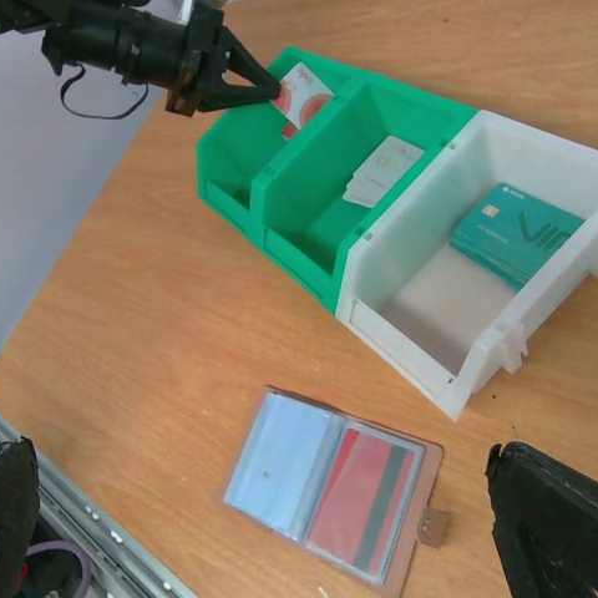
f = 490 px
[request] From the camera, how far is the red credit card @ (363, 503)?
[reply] 34.0 centimetres
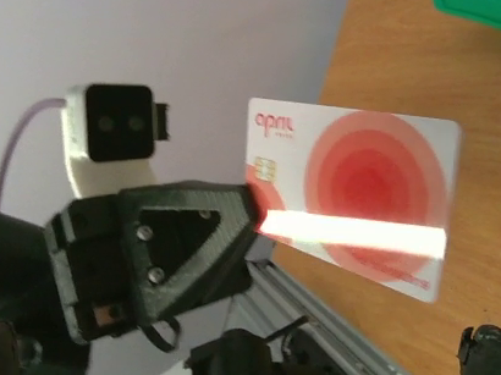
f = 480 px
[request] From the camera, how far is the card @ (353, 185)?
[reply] 15.6 centimetres
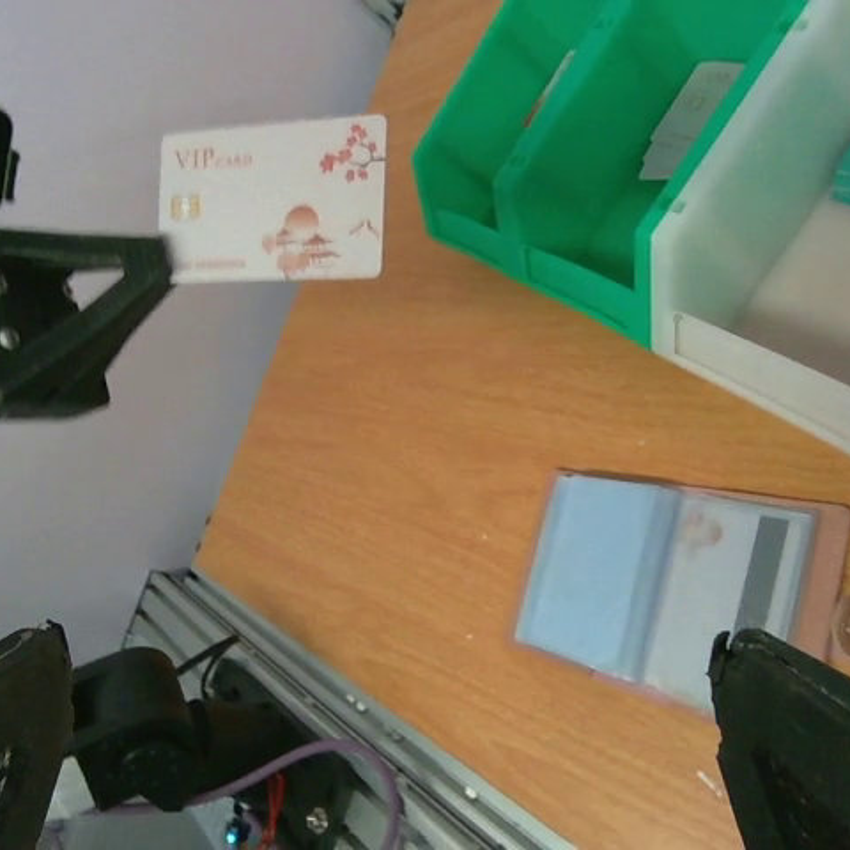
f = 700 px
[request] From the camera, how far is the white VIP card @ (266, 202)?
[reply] 23.7 centimetres
